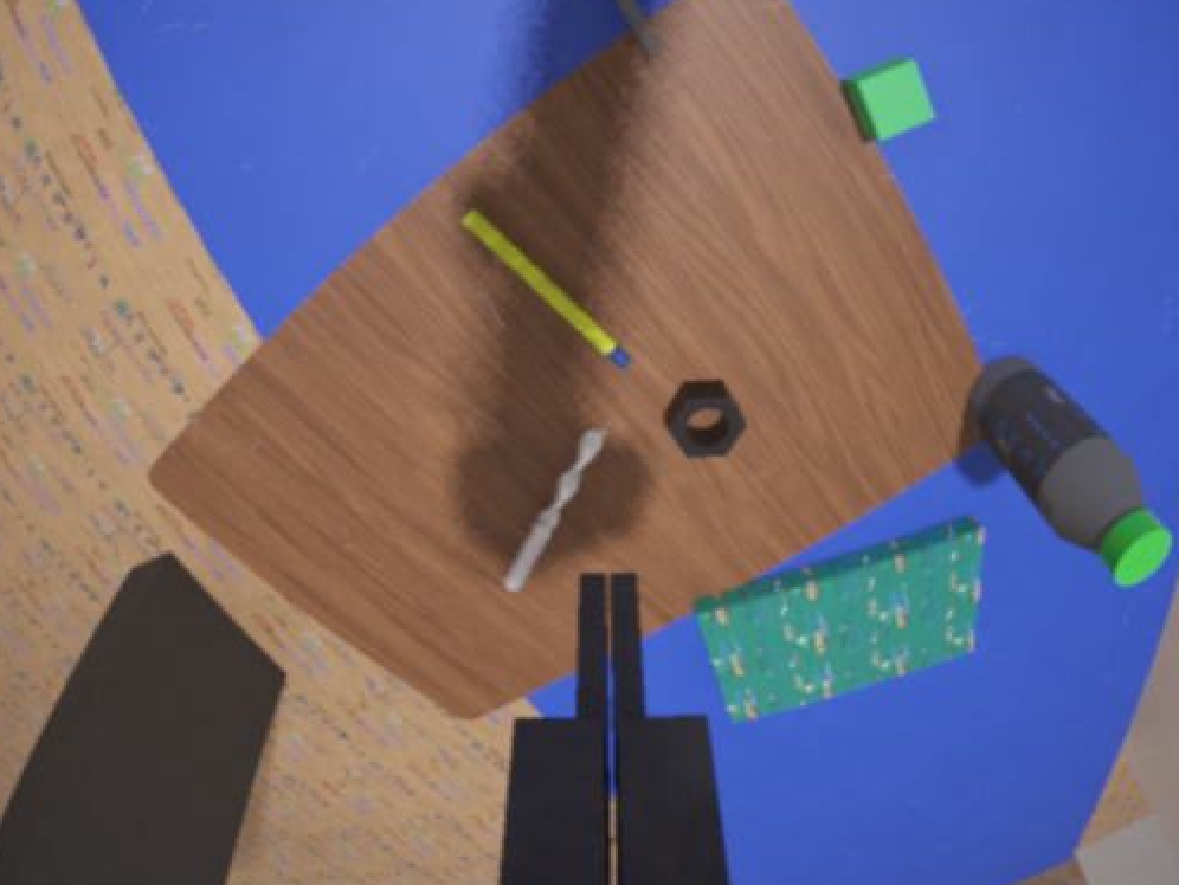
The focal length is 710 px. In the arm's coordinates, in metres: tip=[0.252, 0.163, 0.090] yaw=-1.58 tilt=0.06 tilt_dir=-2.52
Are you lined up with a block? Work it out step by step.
Block: pixel (888, 98)
Going straight down, the gripper lands at: (592, 334)
Offset right in the picture ≈ 0.118 m
Offset up in the picture ≈ 0.107 m
Picture right, in the arm's axes = (cos(yaw), sin(yaw)) = (cos(-1.58), sin(-1.58)) = (-0.009, -1.000)
Picture up, in the arm's axes = (-sin(yaw), cos(yaw)) = (1.000, -0.009)
Move = offset right × picture right + offset up × picture up = 0.118 × (-0.009, -1.000) + 0.107 × (1.000, -0.009) = (0.106, -0.119) m
Target = tip + move = (0.252, 0.163) + (0.106, -0.119) = (0.358, 0.044) m
Distance to move = √(0.106² + (-0.119)²) = 0.159 m
Lined up (within 0.02 m)? 0.159 ≥ 0.02, so no
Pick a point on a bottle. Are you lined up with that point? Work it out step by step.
Bottle: pixel (1066, 467)
Going straight down, the gripper lands at: (592, 334)
Offset right in the picture ≈ 0.199 m
Offset up in the picture ≈ -0.026 m
Picture right, in the arm's axes = (cos(yaw), sin(yaw)) = (cos(-1.58), sin(-1.58)) = (-0.009, -1.000)
Picture up, in the arm's axes = (-sin(yaw), cos(yaw)) = (1.000, -0.009)
Move = offset right × picture right + offset up × picture up = 0.199 × (-0.009, -1.000) + (-0.026) × (1.000, -0.009) = (-0.028, -0.199) m
Target = tip + move = (0.252, 0.163) + (-0.028, -0.199) = (0.224, -0.036) m
Distance to move = √((-0.028)² + (-0.199)²) = 0.201 m
Lined up (within 0.02 m)? 0.201 ≥ 0.02, so no
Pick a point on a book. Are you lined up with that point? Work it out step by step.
Book: pixel (846, 621)
Going straight down, the gripper lands at: (592, 334)
Offset right in the picture ≈ 0.150 m
Offset up in the picture ≈ -0.189 m
Picture right, in the arm's axes = (cos(yaw), sin(yaw)) = (cos(-1.58), sin(-1.58)) = (-0.009, -1.000)
Picture up, in the arm's axes = (-sin(yaw), cos(yaw)) = (1.000, -0.009)
Move = offset right × picture right + offset up × picture up = 0.150 × (-0.009, -1.000) + (-0.189) × (1.000, -0.009) = (-0.190, -0.148) m
Target = tip + move = (0.252, 0.163) + (-0.190, -0.148) = (0.062, 0.015) m
Distance to move = √((-0.190)² + (-0.148)²) = 0.241 m
Lined up (within 0.02 m)? 0.241 ≥ 0.02, so no
